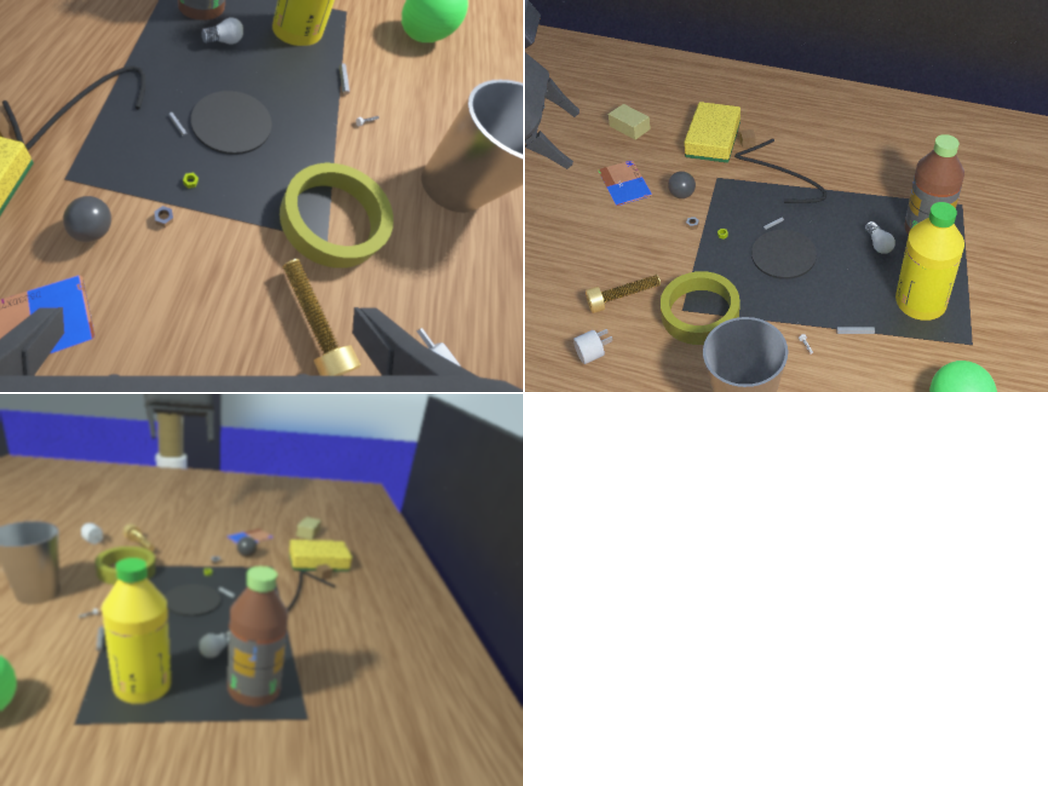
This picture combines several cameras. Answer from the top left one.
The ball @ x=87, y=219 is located 209 millimetres from the end effector's fingertips.
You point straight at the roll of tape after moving 138 millimetres to the right and 8 millimetres up.
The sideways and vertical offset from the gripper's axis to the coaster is 24 millimetres to the right and 70 millimetres up.
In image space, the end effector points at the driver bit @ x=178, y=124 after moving up.
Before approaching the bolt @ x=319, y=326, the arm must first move 84 millimetres to the right and 84 millimetres down.
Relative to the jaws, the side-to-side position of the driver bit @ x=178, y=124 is 33 millimetres to the left.
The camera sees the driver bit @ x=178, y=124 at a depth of 412 millimetres.
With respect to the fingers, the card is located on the left.
